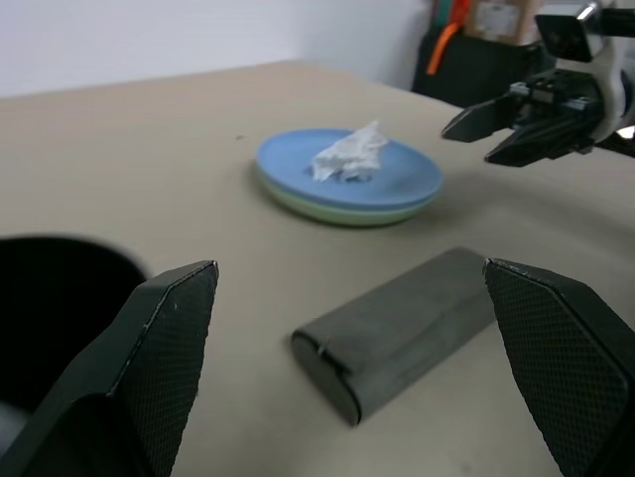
Range to the mint green plate at column 337, row 211, in metres? Round it.
0.33 metres.
Range to point column 423, row 447, in metres? Round it.
0.18 metres.
Range to point column 545, row 141, in metres? Round it.
0.30 metres.
